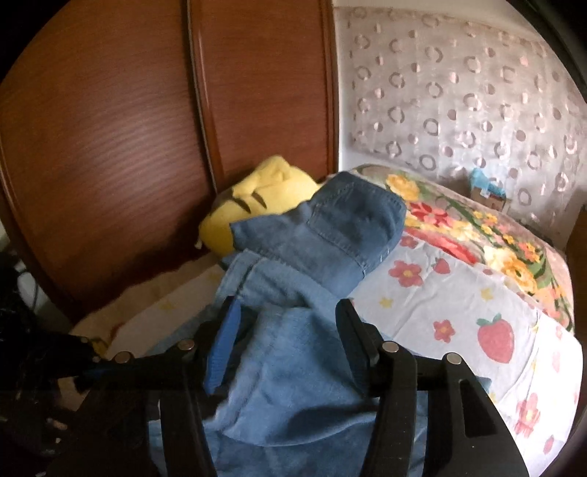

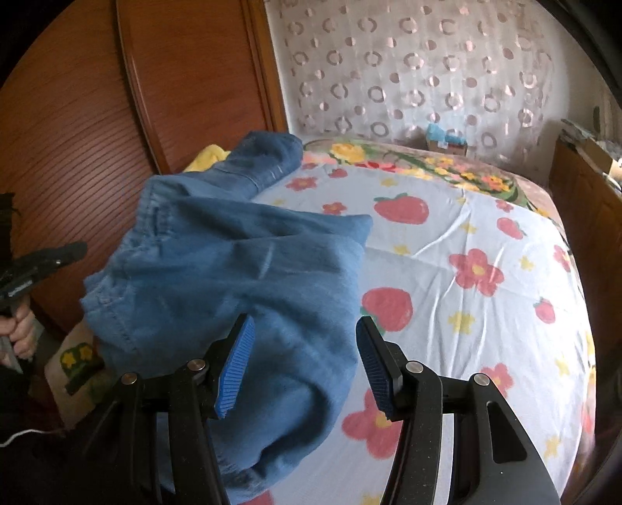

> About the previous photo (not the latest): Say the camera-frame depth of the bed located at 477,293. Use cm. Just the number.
24.4
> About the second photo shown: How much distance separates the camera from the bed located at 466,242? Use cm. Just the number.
24.4
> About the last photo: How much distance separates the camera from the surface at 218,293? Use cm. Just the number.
19.8
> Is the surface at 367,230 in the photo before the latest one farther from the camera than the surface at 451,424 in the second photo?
Yes
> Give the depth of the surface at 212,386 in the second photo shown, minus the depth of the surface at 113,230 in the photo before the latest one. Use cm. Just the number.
-50.2
